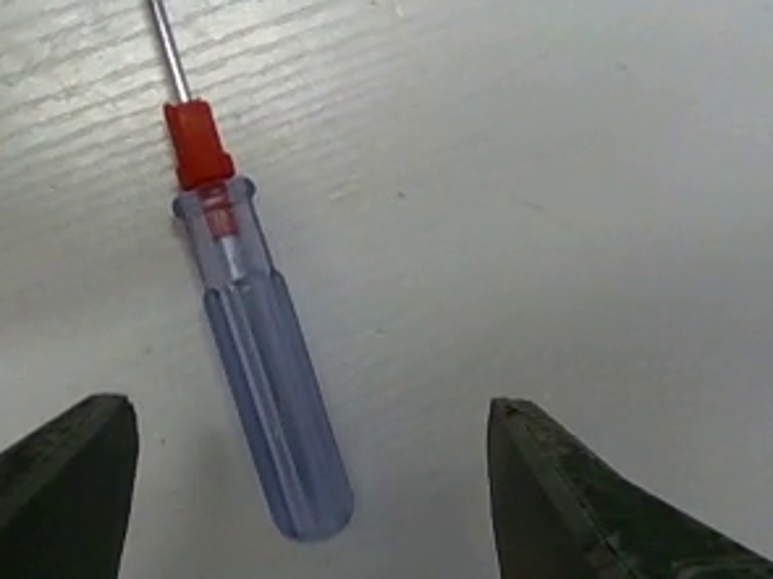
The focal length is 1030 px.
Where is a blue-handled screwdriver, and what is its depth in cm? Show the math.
Location: (250, 310)
Opposite edges: (185, 231), (255, 208)
Span in the image = sqrt((255 - 185)^2 + (231 - 208)^2) = 74 px
True span ≈ 1.4 cm
Depth = focal length * true span / span in the image = 1030 * 1.4 / 74 = 19.5 cm
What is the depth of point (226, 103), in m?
0.20
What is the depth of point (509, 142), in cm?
21.3
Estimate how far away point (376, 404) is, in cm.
20.6
